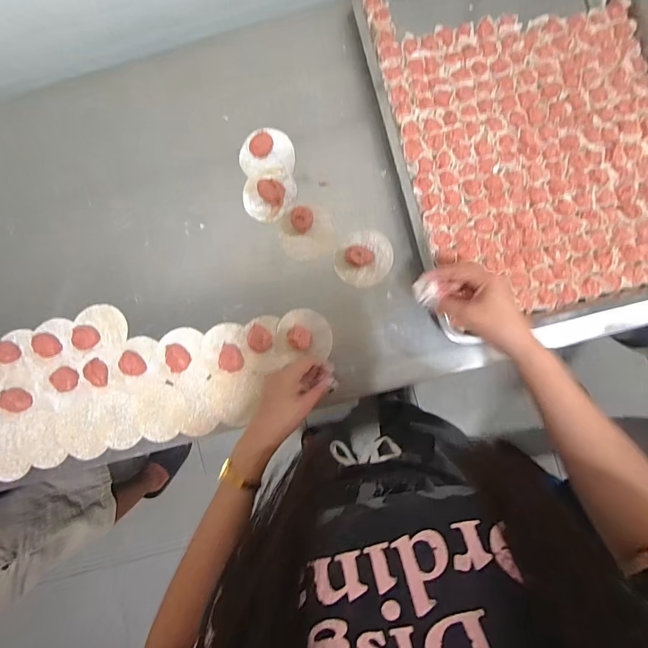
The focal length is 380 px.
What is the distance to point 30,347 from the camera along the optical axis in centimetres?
57.9

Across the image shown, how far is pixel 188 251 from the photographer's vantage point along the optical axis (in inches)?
22.45

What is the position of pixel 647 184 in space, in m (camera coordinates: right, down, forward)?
(0.440, -0.191, 0.515)

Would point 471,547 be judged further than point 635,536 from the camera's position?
No

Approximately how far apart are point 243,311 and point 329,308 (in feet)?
0.419

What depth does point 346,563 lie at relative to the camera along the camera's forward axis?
0.221 metres

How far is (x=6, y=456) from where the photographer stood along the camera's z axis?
0.566m

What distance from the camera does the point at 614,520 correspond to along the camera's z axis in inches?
13.84

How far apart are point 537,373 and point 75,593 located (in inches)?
89.72

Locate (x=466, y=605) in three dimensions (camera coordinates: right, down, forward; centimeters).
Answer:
(7.3, 14.5, 19.5)

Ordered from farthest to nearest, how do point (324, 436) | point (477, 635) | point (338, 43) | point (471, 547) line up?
point (324, 436), point (338, 43), point (471, 547), point (477, 635)

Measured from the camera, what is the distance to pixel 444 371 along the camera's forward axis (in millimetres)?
551

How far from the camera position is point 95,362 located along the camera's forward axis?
0.557 m

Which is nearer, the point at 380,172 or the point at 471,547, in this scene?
the point at 471,547

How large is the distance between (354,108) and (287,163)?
0.433 feet

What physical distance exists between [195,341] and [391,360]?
29.5 cm

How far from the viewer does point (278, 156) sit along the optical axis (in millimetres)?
575

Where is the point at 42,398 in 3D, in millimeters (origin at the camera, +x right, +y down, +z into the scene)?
(-423, 112, 568)

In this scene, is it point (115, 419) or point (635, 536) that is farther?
point (115, 419)

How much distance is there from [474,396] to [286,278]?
3.500ft

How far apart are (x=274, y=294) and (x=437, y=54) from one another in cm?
41.6

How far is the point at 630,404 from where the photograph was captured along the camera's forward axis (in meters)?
1.305

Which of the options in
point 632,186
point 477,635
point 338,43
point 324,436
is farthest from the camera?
point 324,436
